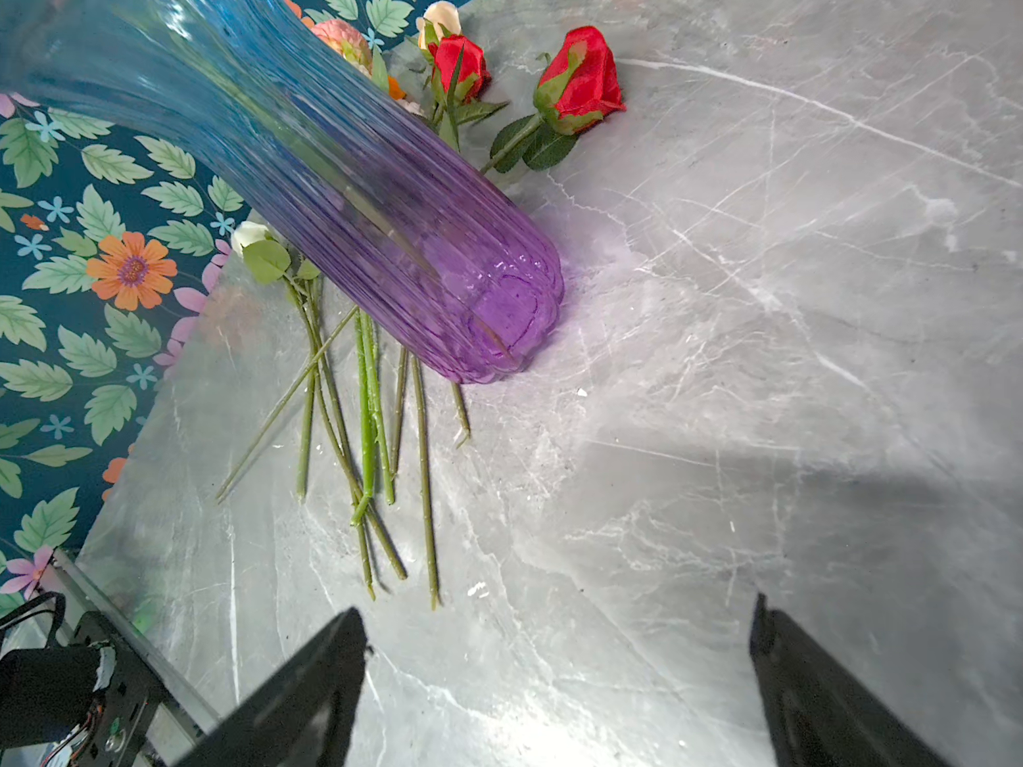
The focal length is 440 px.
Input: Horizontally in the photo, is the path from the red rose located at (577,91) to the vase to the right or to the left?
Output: left
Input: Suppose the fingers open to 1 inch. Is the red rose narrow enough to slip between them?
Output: Nope.
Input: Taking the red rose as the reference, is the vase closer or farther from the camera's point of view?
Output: closer
